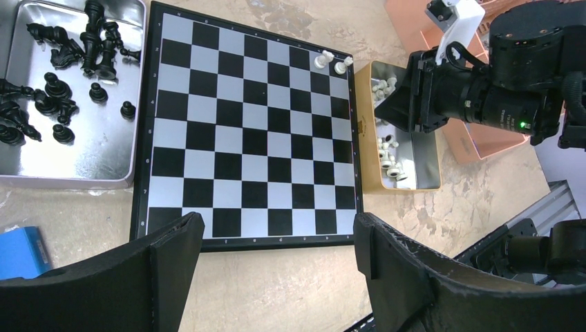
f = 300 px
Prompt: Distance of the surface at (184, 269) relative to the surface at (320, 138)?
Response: My estimate is 30.1 cm.

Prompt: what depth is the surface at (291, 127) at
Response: 38.3 cm.

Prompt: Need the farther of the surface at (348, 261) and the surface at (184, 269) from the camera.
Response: The surface at (348, 261) lies farther out.

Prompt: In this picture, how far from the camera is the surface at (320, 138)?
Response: Depth: 40.0 cm.

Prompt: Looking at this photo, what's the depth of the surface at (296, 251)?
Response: It's about 37.1 cm away.

